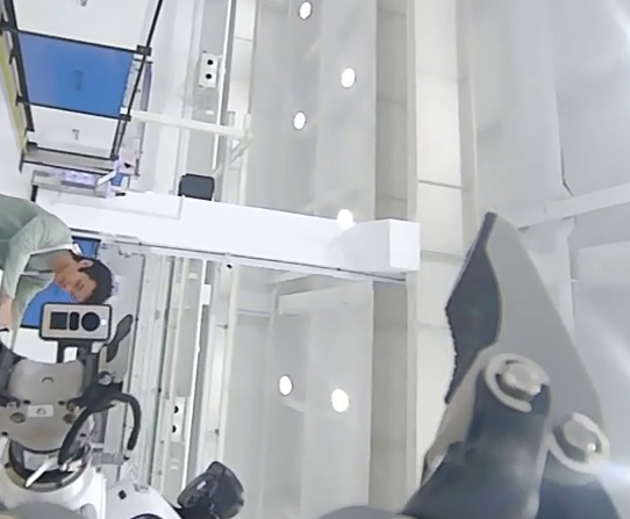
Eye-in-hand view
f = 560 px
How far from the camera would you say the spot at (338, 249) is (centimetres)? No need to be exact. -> It's roughly 607 cm from the lens.
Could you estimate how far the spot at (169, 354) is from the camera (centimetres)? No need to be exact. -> Its depth is about 697 cm.
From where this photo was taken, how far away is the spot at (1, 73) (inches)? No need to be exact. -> Roughly 150 in from the viewpoint.
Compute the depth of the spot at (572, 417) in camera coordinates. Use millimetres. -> The camera is 91 mm from the spot at (572, 417).
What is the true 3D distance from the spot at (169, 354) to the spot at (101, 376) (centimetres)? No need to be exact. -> 685 cm
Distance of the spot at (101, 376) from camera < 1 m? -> Yes.
